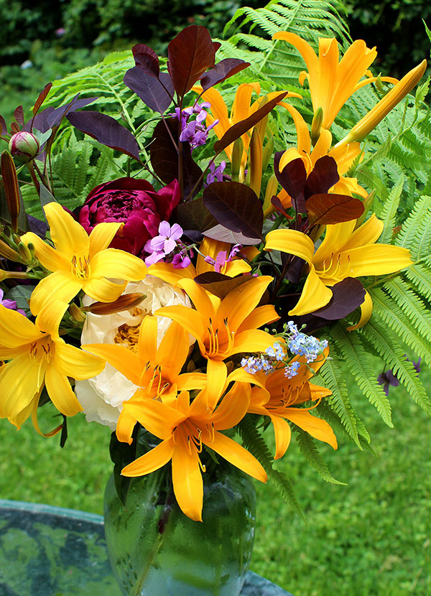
Question: I'm about to grab the daylily located at (340, 260). How wide is it?
Answer: roughly 4.5 inches

Question: need width of the pink peony flower located at (130, 210)
Answer: roughly 3.2 inches

Question: Compared to 7 inches, is the yellow lily flower located at (190, 441) wider?
Answer: no

Question: Edge to edge, how wide is the glass vase located at (180, 538)?
Answer: roughly 4.7 inches

